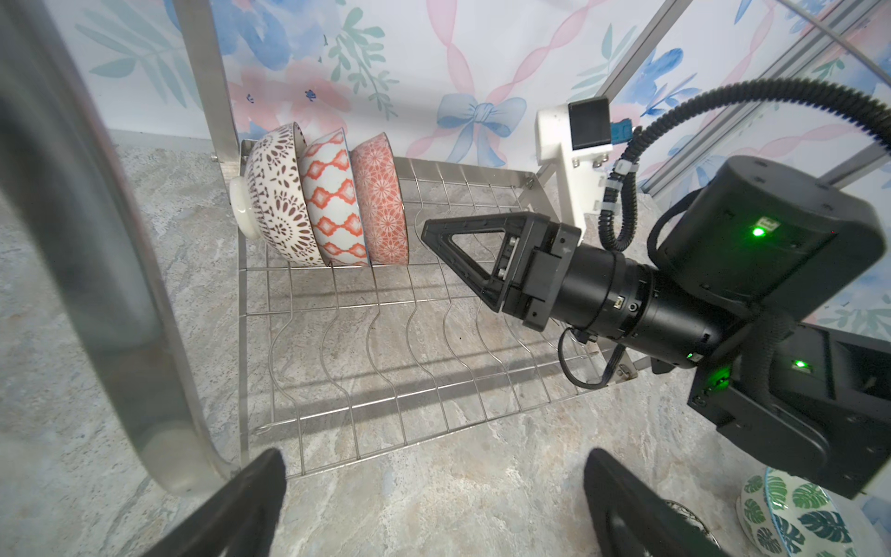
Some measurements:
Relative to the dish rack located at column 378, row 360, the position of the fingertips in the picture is lower.
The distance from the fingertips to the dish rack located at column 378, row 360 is 0.230 m.
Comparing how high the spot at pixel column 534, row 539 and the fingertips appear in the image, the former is lower.
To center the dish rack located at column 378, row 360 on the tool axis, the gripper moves 0.057 m to the left and 0.117 m down.
